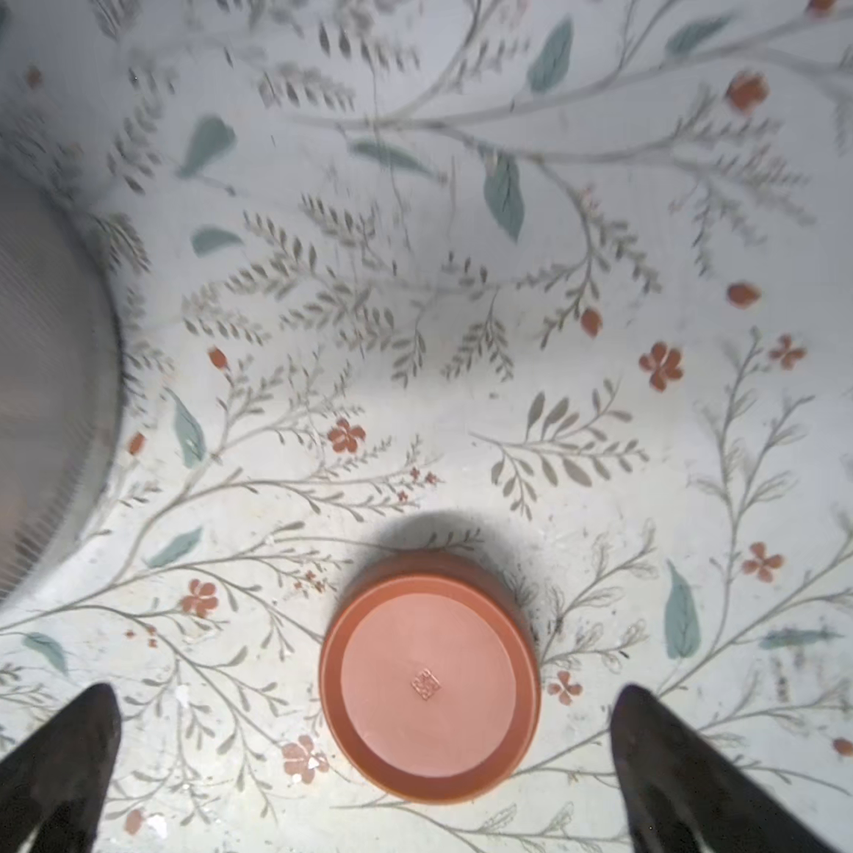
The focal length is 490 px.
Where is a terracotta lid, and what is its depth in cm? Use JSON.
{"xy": [427, 671], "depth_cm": 18.7}
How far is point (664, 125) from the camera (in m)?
0.200
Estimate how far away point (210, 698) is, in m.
0.210
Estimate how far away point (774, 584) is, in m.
0.191
